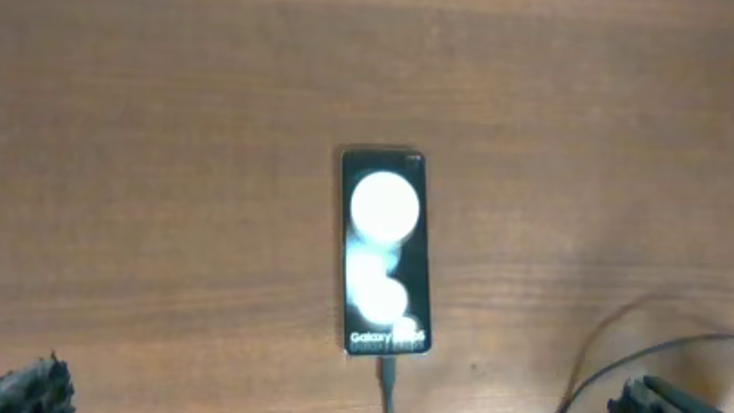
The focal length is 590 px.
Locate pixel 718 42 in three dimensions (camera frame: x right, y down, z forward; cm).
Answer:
(35.5, -16.6, 59.4)

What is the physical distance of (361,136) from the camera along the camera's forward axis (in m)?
0.494

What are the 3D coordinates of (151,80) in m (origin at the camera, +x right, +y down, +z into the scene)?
(-0.172, -0.101, 0.463)

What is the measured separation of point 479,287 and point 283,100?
224 mm

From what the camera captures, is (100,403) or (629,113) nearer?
(100,403)

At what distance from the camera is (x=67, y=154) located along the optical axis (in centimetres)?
44.0

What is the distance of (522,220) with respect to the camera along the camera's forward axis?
51.3 centimetres

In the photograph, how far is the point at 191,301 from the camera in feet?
1.449

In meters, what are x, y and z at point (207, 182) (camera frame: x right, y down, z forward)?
(-0.125, -0.019, 0.460)

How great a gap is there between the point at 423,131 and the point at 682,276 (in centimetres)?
27.2

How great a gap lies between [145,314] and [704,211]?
1.642 ft

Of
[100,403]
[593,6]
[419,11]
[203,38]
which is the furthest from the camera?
[593,6]

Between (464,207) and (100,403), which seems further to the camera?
(464,207)

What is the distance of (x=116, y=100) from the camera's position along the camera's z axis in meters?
0.455

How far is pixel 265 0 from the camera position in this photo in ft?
1.626

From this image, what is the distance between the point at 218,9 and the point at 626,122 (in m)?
0.383

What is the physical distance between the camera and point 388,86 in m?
0.507

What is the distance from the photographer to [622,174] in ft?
1.780

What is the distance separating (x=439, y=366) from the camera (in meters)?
0.475

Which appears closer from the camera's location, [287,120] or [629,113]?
[287,120]

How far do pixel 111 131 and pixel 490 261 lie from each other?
32.3 cm

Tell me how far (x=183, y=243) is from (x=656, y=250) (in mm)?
412

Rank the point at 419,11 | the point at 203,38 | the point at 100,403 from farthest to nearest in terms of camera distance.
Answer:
1. the point at 419,11
2. the point at 203,38
3. the point at 100,403
